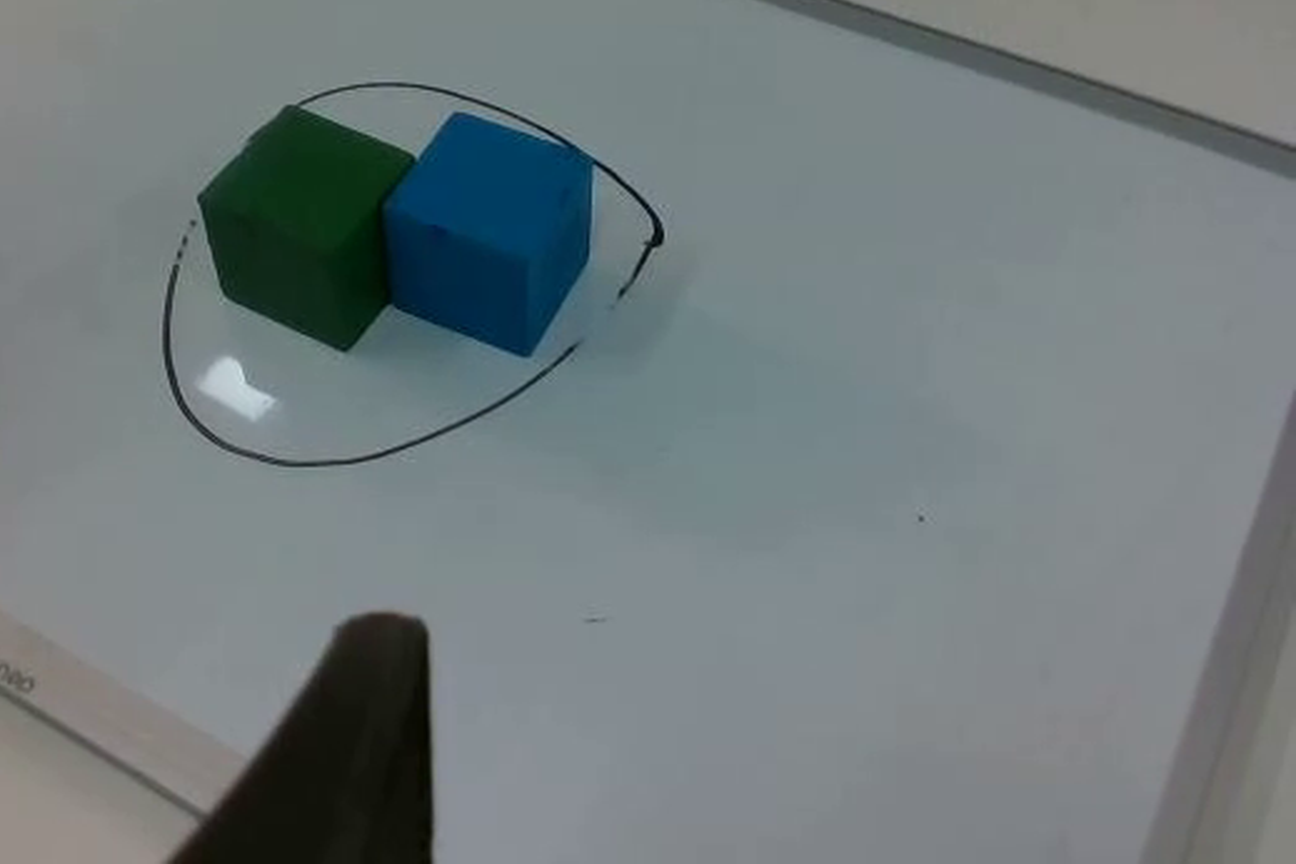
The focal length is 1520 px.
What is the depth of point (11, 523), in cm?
44.7
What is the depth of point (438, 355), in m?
0.488
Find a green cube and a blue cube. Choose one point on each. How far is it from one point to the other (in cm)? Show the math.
Green cube: pixel (293, 208), depth ~ 46.1 cm
Blue cube: pixel (488, 216), depth ~ 45.8 cm
Gap across the image ~ 5.9 cm
Depth gap = 46.1 - 45.8 = 0.3 cm
Straight-line distance = sqrt(gap across the image**2 + depth gap**2) = sqrt(5.9**2 + 0.3**2) = 5.9 cm
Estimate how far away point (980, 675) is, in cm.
41.4
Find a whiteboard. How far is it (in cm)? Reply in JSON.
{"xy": [872, 550], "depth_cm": 44.0}
